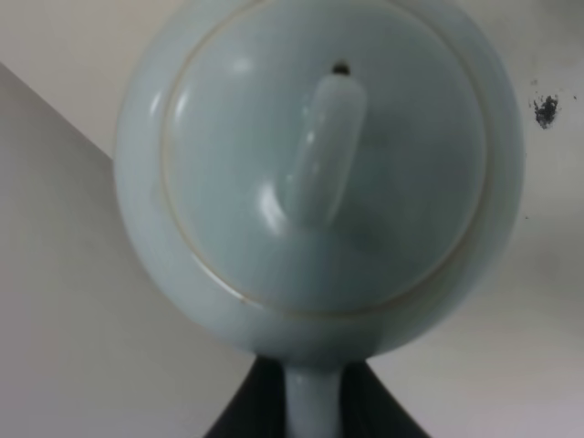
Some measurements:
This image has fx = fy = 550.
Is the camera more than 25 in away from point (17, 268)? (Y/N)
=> N
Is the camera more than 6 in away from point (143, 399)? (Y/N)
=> Y
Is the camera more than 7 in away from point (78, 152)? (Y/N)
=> Y
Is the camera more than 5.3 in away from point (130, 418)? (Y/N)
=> Y
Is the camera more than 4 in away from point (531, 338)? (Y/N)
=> Y
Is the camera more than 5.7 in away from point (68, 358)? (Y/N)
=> Y
